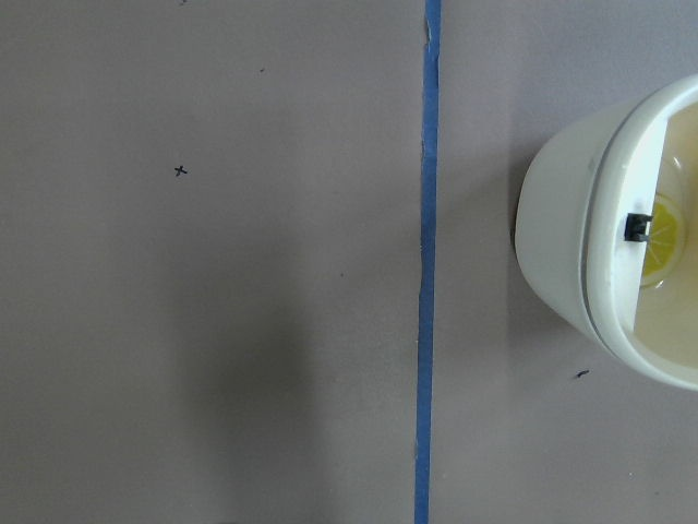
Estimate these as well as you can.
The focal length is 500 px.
Do you think the point at (680, 168) or the point at (563, 250) is closer to the camera? Return JSON. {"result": "point at (563, 250)"}
The point at (175, 311): less than 700 millimeters from camera? Return JSON. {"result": true}
For this image, determine the depth of the point at (516, 82). (Unit: mm) Return JSON. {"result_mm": 325}
Check whether the distance from the camera to the point at (319, 411) is below 490 millimeters. Return JSON. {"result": true}
How far away does the point at (4, 474) sit from the point where this was shot, in mm? Return JSON. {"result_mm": 373}
